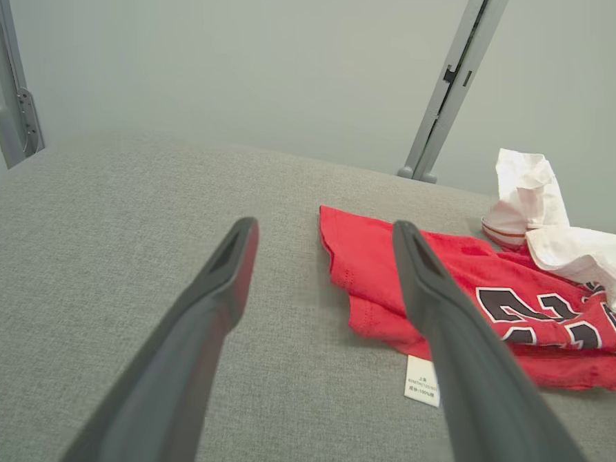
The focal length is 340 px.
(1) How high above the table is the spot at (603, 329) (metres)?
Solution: 0.037 m
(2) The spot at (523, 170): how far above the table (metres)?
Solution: 0.081 m
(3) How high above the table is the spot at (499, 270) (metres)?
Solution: 0.023 m
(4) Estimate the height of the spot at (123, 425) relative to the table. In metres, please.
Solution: 0.171 m
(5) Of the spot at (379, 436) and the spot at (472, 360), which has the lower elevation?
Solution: the spot at (379, 436)
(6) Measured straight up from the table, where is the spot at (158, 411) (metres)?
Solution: 0.170 m
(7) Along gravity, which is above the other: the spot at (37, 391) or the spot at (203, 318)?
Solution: the spot at (203, 318)
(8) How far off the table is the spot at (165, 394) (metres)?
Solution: 0.169 m
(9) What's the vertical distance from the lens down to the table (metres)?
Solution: 0.232 m
